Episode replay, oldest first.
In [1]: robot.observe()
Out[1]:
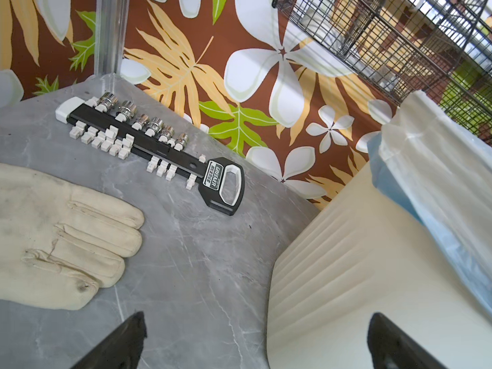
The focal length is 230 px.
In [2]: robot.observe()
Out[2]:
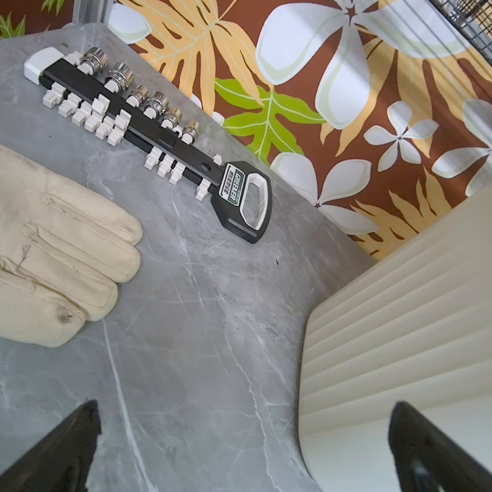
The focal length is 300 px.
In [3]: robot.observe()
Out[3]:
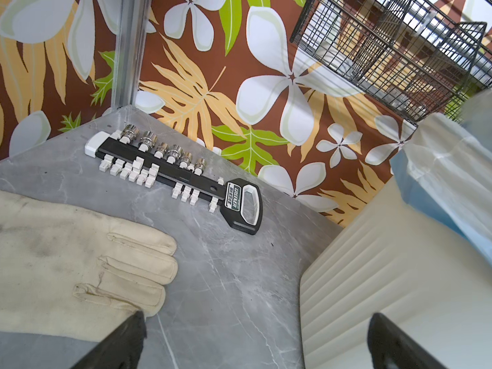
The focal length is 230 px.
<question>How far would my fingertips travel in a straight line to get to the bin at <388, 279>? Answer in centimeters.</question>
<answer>around 18.4cm</answer>
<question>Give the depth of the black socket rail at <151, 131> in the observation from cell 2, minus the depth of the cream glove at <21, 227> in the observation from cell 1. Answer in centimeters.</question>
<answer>12.8cm</answer>
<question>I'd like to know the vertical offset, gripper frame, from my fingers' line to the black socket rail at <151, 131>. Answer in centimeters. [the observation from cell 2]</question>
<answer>5.1cm up</answer>
